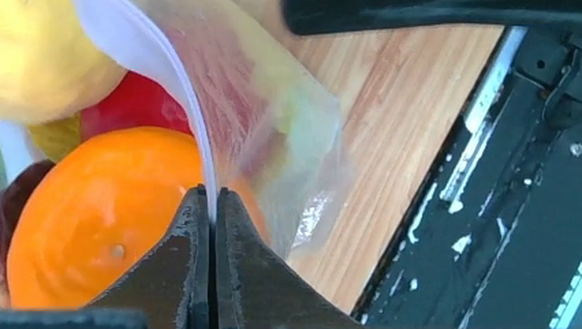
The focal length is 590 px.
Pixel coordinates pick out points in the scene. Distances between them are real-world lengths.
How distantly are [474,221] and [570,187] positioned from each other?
0.232ft

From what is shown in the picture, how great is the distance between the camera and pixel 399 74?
0.432 m

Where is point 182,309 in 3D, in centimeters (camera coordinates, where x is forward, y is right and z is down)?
(7.7, -1.4, 1.9)

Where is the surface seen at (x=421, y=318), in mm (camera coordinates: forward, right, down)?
(437, 90, 108)

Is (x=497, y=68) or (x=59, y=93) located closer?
(x=59, y=93)

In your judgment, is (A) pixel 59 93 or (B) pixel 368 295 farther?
(B) pixel 368 295

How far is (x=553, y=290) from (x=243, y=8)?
29.5cm

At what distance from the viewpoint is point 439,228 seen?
1.435 ft

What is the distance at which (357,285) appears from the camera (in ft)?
1.420

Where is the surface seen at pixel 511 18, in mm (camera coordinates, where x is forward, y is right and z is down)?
(93, 33, -22)

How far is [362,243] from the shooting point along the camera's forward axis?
432mm

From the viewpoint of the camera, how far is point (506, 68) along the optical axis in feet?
1.447

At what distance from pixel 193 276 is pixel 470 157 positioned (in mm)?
378

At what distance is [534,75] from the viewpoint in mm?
437

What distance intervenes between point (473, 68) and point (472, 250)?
0.129 m

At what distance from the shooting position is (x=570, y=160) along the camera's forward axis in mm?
441

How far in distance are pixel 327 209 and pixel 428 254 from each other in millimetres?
78

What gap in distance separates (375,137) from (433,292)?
0.385 feet

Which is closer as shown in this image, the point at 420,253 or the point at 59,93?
the point at 59,93

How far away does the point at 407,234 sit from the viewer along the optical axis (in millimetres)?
436

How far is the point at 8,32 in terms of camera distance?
14.2 cm
